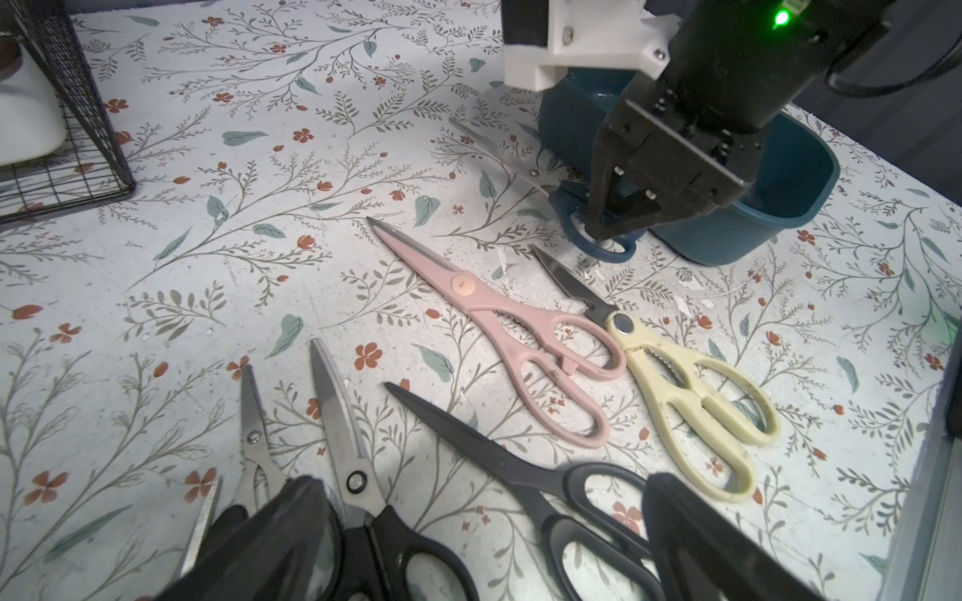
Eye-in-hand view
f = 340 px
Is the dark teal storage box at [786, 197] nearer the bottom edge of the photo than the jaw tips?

No

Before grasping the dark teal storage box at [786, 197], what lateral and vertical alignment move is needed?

Right 27.5 cm, up 2.9 cm

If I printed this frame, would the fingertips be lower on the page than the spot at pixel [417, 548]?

No

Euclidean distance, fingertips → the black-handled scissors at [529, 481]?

9.7 cm

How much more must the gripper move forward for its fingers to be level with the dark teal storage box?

24.5 cm

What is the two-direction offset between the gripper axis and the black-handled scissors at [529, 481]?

Right 2.6 cm, down 7.4 cm

